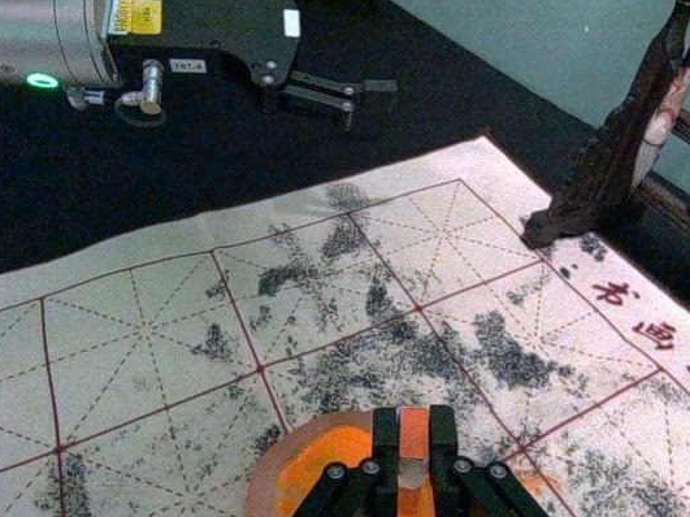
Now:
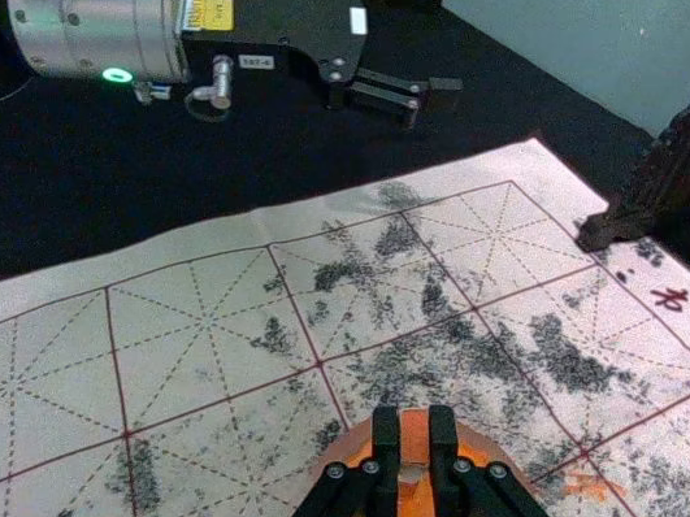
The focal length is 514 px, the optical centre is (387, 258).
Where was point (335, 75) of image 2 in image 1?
[268, 79]
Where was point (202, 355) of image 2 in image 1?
[140, 364]
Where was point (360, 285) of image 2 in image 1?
[305, 288]
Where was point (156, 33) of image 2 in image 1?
[80, 37]
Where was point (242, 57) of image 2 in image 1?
[173, 61]
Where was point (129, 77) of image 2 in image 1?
[55, 82]
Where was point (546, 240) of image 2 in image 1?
[492, 238]
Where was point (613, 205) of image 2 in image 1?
[556, 202]
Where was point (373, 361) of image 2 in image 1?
[315, 365]
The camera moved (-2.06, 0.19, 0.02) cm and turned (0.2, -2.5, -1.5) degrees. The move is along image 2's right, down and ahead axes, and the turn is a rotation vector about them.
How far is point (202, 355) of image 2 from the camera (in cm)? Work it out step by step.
Match in image 1: (140, 364)
Lens distortion: small
Without the rotation = (140, 364) rotated by (-0.2, 2.5, 1.5) degrees = (164, 358)
Disparity in x = 164 - 202 = -38 px
Pixels from centre = 164 - 387 = -223 px
Depth = (focal length * move right - pixels from centre * move ahead) / disparity = (514 * (-2.06) - (-223) * 0.02) / (-38) = (-1058.84 - (-4.46)) / (-38) = -1054.38 / (-38) = 27.7 cm
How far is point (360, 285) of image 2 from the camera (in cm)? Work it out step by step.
Match in image 1: (305, 288)
Lens distortion: small
Without the rotation = (305, 288) rotated by (-0.2, 2.5, 1.5) degrees = (327, 288)
Disparity in x = 327 - 360 = -33 px
Pixels from centre = 327 - 387 = -60 px
Depth = (focal length * move right - pixels from centre * move ahead) / disparity = (514 * (-2.06) - (-60) * 0.02) / (-33) = (-1058.84 - (-1.2)) / (-33) = -1057.64 / (-33) = 32.0 cm
